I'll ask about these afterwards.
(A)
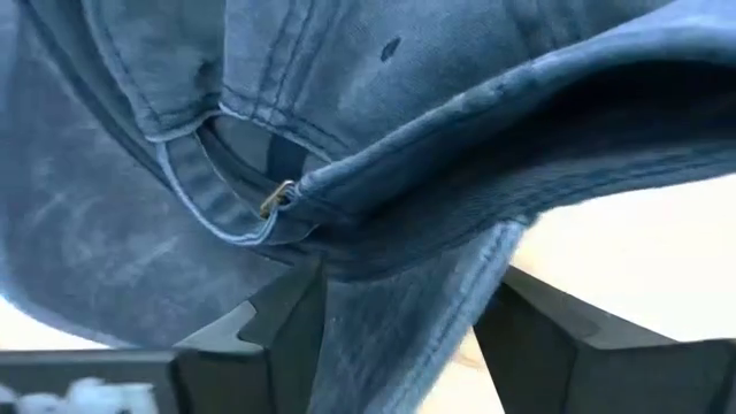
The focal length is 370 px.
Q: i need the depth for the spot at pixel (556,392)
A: 6.4 cm
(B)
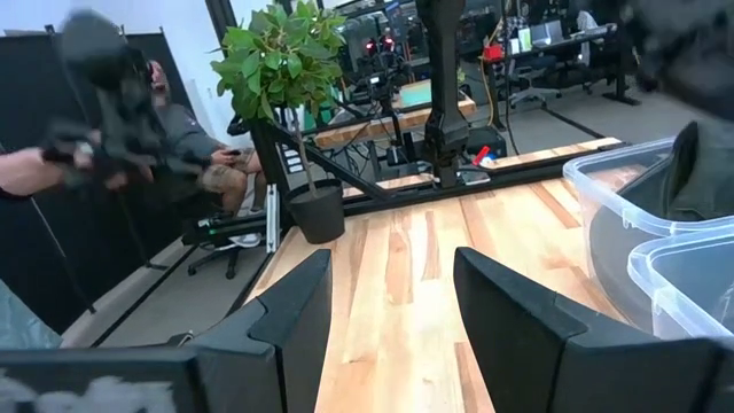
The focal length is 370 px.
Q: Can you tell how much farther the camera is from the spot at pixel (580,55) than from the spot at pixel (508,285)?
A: 431.0 cm
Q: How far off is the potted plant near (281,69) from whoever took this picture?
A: 54.6 cm
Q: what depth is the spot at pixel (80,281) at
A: 229.1 cm
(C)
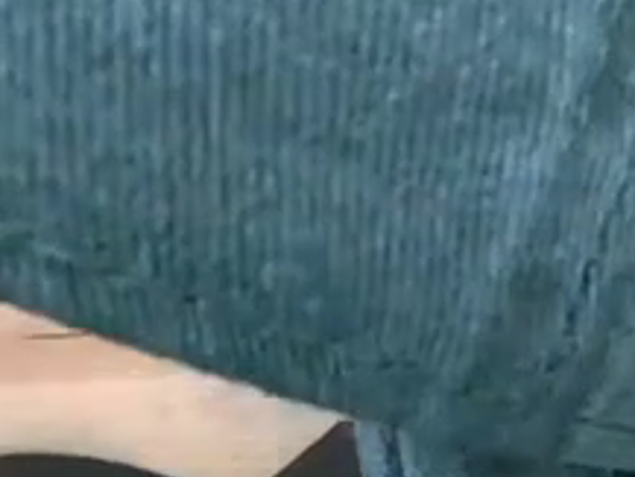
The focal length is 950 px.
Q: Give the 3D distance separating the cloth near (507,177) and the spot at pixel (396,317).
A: 1.3 cm
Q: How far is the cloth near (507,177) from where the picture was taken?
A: 6.5 cm
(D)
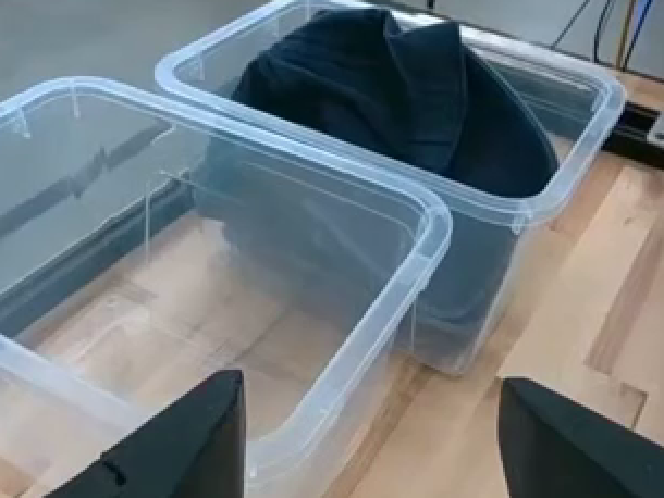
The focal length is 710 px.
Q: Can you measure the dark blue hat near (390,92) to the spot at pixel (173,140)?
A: 14.7 cm
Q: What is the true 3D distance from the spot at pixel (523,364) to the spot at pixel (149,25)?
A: 272.5 cm
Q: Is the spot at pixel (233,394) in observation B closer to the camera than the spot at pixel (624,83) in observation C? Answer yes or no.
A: Yes
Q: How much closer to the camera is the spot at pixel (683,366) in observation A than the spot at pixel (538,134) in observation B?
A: 341.7 cm
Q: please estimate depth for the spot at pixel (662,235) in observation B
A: 27.4 cm
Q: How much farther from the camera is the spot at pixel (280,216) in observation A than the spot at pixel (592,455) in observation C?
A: 3.3 cm
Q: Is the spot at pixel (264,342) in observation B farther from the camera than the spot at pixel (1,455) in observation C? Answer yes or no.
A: No
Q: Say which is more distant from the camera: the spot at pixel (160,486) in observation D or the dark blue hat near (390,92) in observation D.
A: The dark blue hat near (390,92) in observation D
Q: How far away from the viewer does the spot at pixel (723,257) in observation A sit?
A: 11.3 cm
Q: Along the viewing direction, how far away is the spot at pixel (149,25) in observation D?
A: 285.7 cm
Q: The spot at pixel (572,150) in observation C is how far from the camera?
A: 6.6 cm
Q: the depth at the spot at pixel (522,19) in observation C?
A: 6.2 cm
